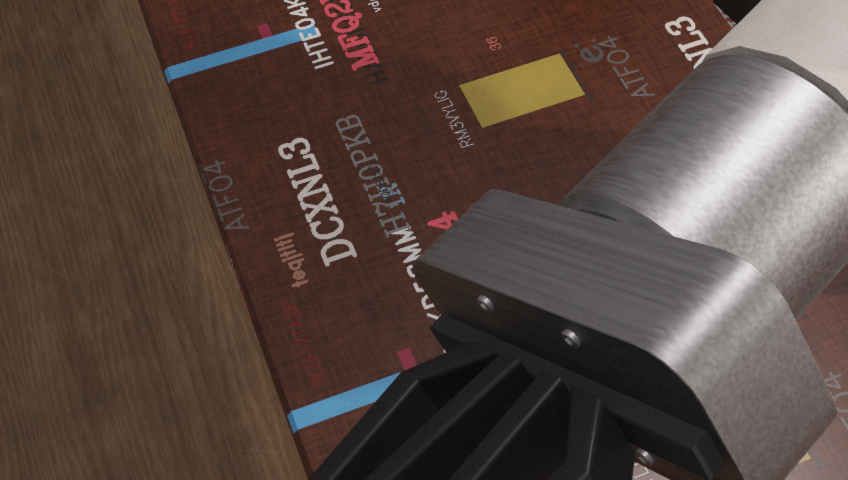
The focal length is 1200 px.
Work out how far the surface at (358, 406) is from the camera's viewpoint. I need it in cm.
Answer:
45.6
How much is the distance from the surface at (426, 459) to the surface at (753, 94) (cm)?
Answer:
12.1
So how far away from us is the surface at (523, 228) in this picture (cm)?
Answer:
30.7
